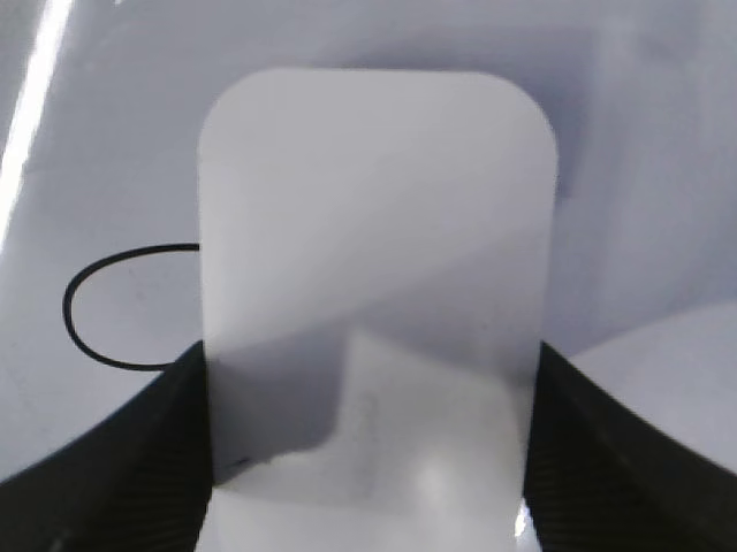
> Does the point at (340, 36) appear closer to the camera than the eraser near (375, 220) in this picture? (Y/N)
N
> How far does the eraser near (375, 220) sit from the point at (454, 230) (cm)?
1.3 cm or so.
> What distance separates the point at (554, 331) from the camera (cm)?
It's roughly 14.1 cm from the lens.
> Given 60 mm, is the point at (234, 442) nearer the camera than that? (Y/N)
N
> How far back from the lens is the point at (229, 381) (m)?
Roughly 0.103 m from the viewpoint.
